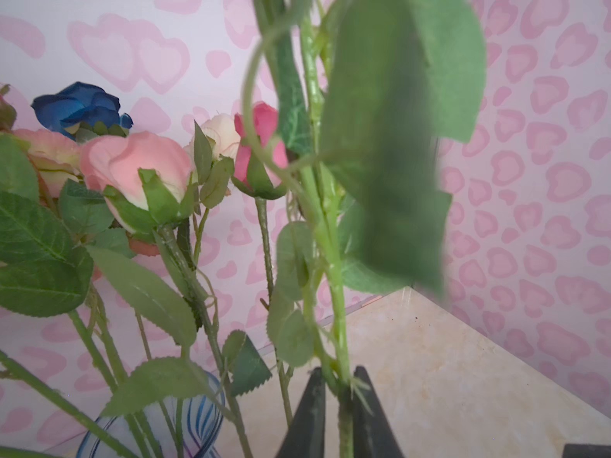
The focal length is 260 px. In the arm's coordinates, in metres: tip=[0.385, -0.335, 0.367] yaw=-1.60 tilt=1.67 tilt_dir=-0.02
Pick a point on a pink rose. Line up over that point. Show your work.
Pink rose: at (53, 150)
Spot straight below the gripper: (335, 382)
Gap right in the image ≈ -0.231 m
Gap up in the image ≈ 0.151 m
Image right, in the arm's axes = (cos(yaw), sin(yaw)) = (cos(-1.60), sin(-1.60)) = (-0.029, -1.000)
Image up, in the arm's axes = (-sin(yaw), cos(yaw)) = (1.000, -0.029)
Move = gap right × image right + gap up × image up = -0.231 × (-0.029, -1.000) + 0.151 × (1.000, -0.029) = (0.158, 0.227) m
Target = tip + move = (0.385, -0.335) + (0.158, 0.227) = (0.543, -0.108) m
Distance to move = √(0.158² + 0.227²) = 0.277 m
Lined up before the move (within 0.02 m)? 0.277 ≥ 0.02, so no
